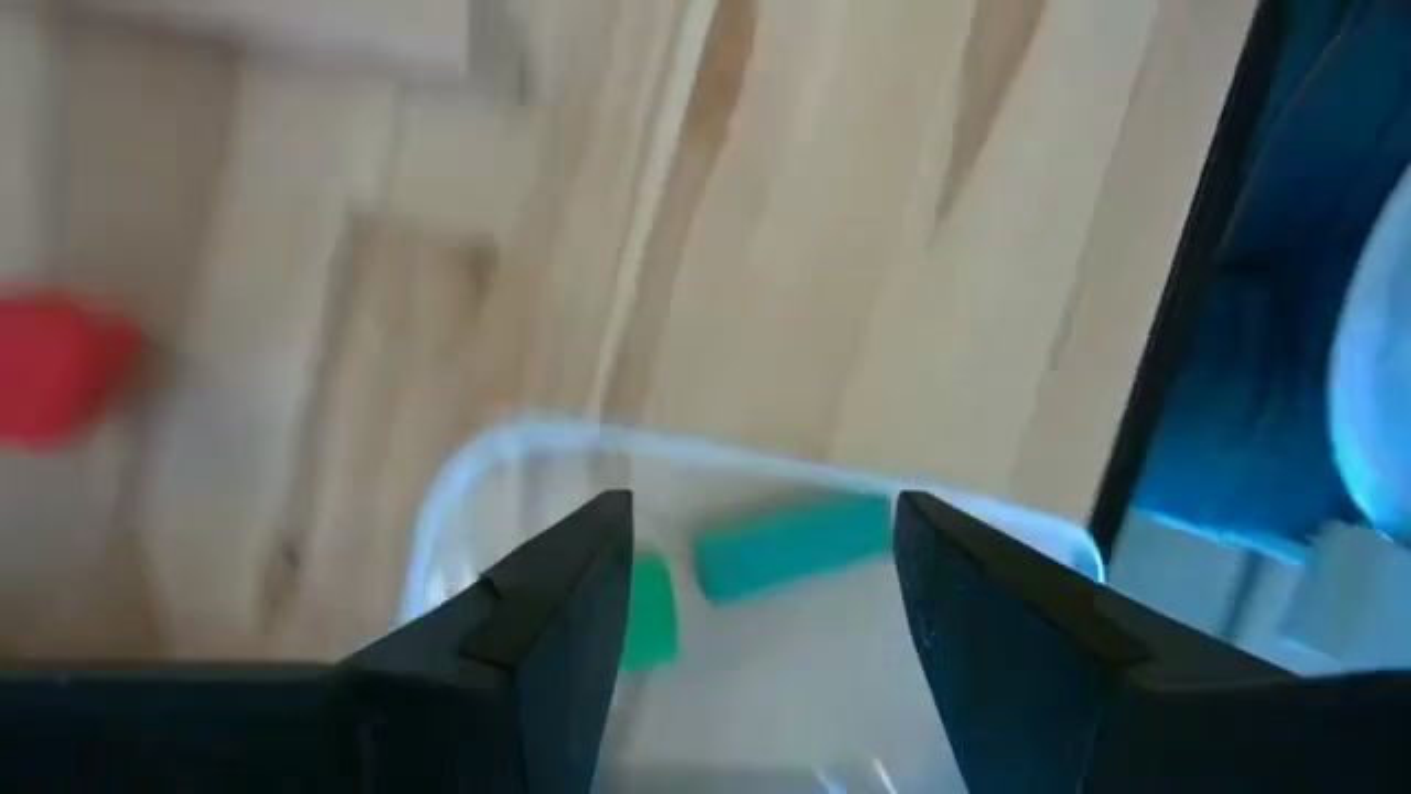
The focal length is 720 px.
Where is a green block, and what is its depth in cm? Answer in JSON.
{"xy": [790, 543], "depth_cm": 25.7}
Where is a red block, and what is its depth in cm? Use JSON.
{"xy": [71, 345], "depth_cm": 17.0}
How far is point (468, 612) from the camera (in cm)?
6.7
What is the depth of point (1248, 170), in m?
0.321
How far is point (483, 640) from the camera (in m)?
0.062
